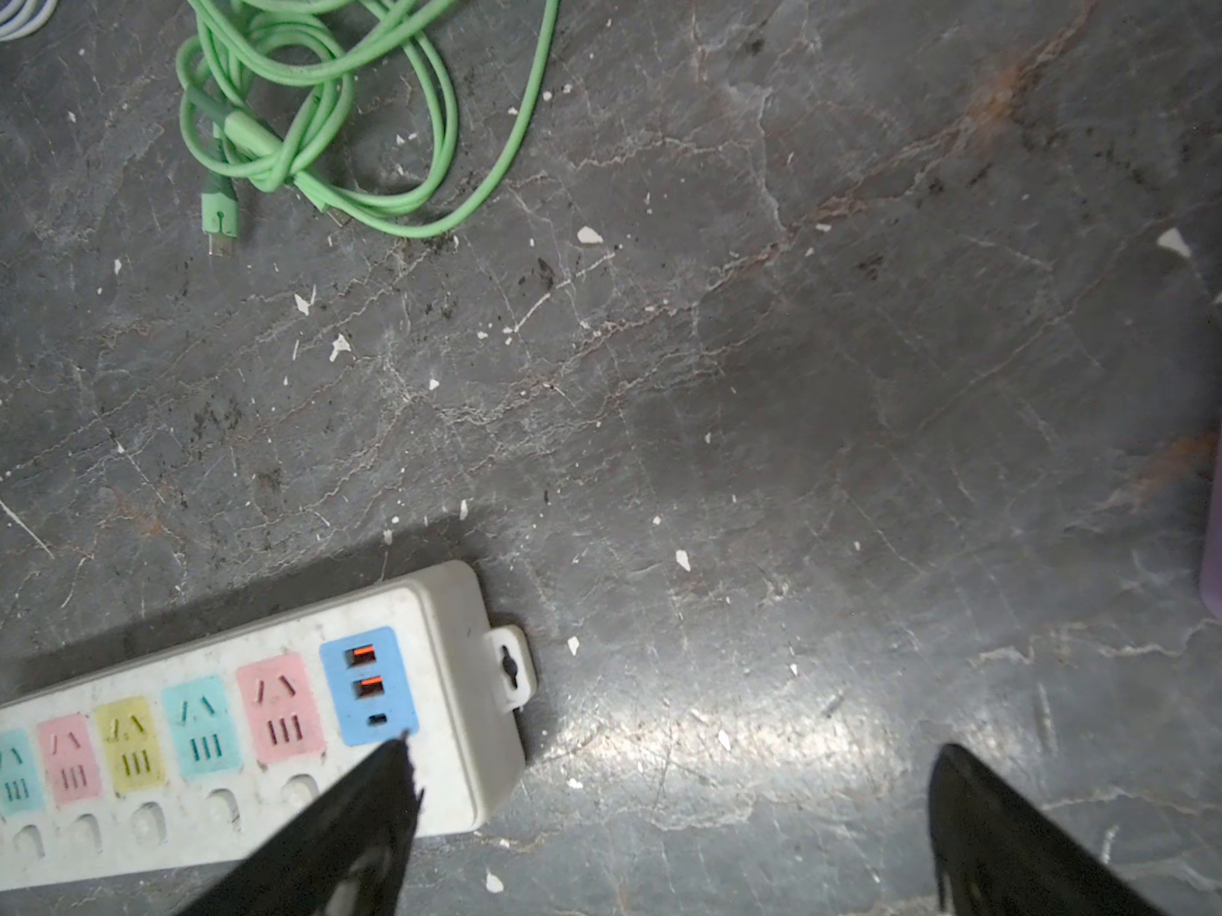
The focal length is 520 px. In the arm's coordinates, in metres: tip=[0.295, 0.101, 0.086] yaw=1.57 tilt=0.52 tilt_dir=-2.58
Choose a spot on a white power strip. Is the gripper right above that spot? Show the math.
White power strip: pixel (154, 766)
Going straight down, the gripper lands at: (738, 626)
Gap right in the picture ≈ -0.226 m
Gap up in the picture ≈ -0.062 m
Picture right, in the arm's axes = (cos(yaw), sin(yaw)) = (cos(1.57), sin(1.57)) = (0.001, 1.000)
Picture up, in the arm's axes = (-sin(yaw), cos(yaw)) = (-1.000, 0.001)
Move = gap right * picture right + gap up * picture up = -0.226 * (0.001, 1.000) + (-0.062) * (-1.000, 0.001) = (0.062, -0.226) m
New position = tip + move = (0.295, 0.101) + (0.062, -0.226) = (0.357, -0.125) m
Distance to move = sqrt(0.062^2 + (-0.226)^2) = 0.234 m
Lined up (within 0.02 m)? 0.234 >= 0.02, so no
